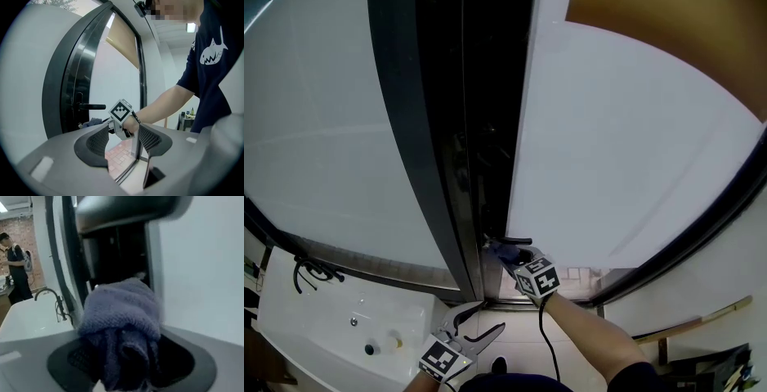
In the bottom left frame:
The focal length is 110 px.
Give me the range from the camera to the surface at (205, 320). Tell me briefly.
0.3 ft, roughly.
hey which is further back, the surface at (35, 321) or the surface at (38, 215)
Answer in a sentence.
The farther one is the surface at (38, 215).
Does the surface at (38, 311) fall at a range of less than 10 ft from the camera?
Yep
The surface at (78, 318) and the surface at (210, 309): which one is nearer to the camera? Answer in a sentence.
The surface at (210, 309) is closer.
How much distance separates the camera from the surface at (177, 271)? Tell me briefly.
0.3 ft from the camera.
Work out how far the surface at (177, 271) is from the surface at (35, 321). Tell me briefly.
~6.3 ft
